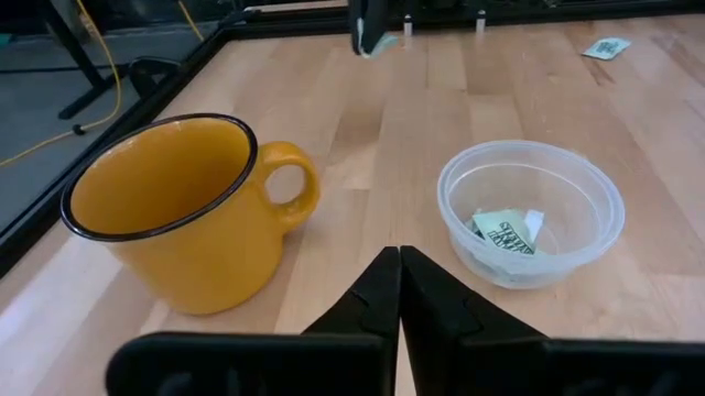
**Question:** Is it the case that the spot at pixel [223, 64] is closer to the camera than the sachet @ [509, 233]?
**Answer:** no

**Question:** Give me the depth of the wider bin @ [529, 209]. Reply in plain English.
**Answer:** Relative to the camera, the wider bin @ [529, 209] sits at a depth of 27.2 centimeters.

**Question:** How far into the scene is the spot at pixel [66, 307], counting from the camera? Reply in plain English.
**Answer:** The camera is separated from the spot at pixel [66, 307] by 26.2 centimeters.

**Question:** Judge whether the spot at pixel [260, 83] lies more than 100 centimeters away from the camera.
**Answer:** no

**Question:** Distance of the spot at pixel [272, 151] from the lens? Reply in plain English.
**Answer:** From the lens, the spot at pixel [272, 151] is about 23.5 centimeters away.

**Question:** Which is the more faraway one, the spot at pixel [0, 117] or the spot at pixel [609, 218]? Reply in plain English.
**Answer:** Looking at the spot at pixel [0, 117] and the spot at pixel [609, 218], the one further back is the spot at pixel [0, 117].

